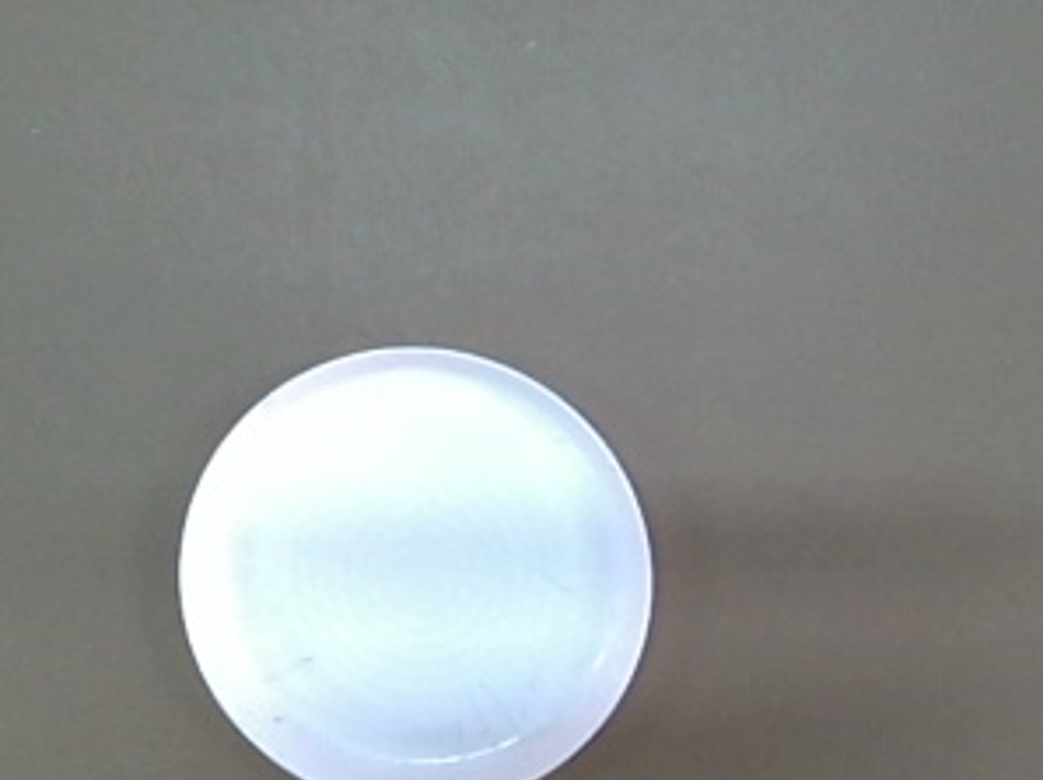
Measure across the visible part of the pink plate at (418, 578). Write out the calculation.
Real size ≈ 18.6 cm
Opposite edges: (180, 578), (652, 578)
Apparent size = 652 − 180 = 472 px
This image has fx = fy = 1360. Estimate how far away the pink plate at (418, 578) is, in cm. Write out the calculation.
Depth = focal length × real size / apparent size = 1360 × 18.6 / 472 = 53.6 cm
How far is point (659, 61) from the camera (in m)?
0.509
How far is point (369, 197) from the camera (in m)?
0.521
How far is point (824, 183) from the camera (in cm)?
51.7
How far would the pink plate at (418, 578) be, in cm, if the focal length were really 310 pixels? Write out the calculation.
Depth = focal length × real size / apparent size = 310 × 18.6 / 472 = 12.2 cm
